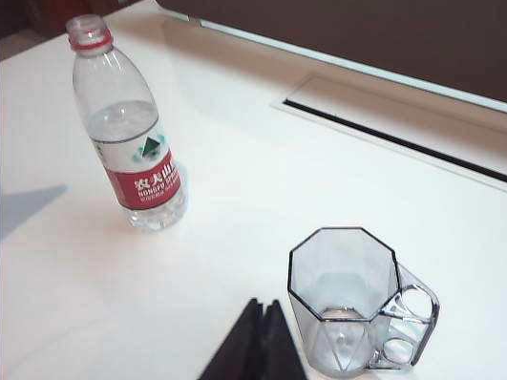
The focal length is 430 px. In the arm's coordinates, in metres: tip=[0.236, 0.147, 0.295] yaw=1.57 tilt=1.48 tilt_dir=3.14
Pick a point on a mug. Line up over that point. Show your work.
Mug: pixel (390, 320)
Where the gripper would land: below the image
Offset right in the image: about 0.064 m
Offset up in the image: about 0.117 m
Image right, in the arm's axes = (cos(yaw), sin(yaw)) = (cos(1.57), sin(1.57)) = (0.001, 1.000)
Image up, in the arm's axes = (-sin(yaw), cos(yaw)) = (-1.000, 0.001)
Move = offset right * image right + offset up * image up = 0.064 * (0.001, 1.000) + 0.117 * (-1.000, 0.001) = (-0.117, 0.064) m
Target = tip + move = (0.236, 0.147) + (-0.117, 0.064) = (0.119, 0.211) m
Length of the move = sqrt((-0.117)^2 + 0.064^2) = 0.133 m
Already lined up (within 0.02 m)? 0.133 >= 0.02, so no
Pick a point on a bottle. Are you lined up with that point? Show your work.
Bottle: pixel (116, 103)
Where the gripper would land: below the image
Offset right in the image: about -0.158 m
Offset up in the image: about 0.263 m
Image right, in the arm's axes = (cos(yaw), sin(yaw)) = (cos(1.57), sin(1.57)) = (0.001, 1.000)
Image up, in the arm's axes = (-sin(yaw), cos(yaw)) = (-1.000, 0.001)
Move = offset right * image right + offset up * image up = -0.158 * (0.001, 1.000) + 0.263 * (-1.000, 0.001) = (-0.263, -0.158) m
Target = tip + move = (0.236, 0.147) + (-0.263, -0.158) = (-0.027, -0.011) m
Length of the move = sqrt((-0.263)^2 + (-0.158)^2) = 0.307 m
Lined up (within 0.02 m)? 0.307 >= 0.02, so no
